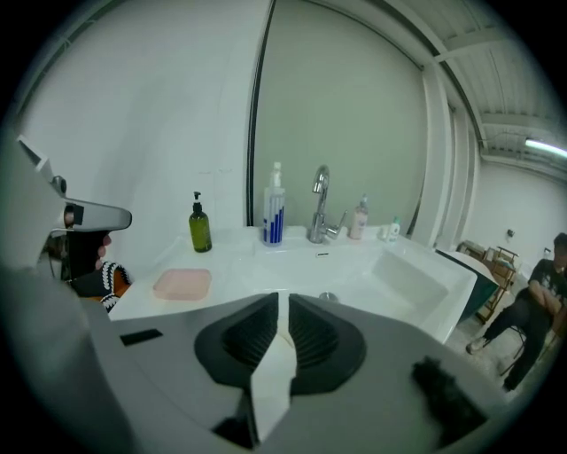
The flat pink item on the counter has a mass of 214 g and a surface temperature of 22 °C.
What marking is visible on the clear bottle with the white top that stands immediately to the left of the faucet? Blue vertical stripes
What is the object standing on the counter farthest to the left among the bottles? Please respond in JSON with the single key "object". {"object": "green pump bottle"}
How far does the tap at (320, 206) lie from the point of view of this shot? 436 mm
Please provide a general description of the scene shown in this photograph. A gripper is positioned in front of a white washbasin counter fitted with a metal faucet, with several bottles and a flat pink item on it. A mirror or glass panel stands behind the basin against a white wall. At the right, a person in dark clothing is seated in a room with a lit ceiling lamp.
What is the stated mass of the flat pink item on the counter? 214 g
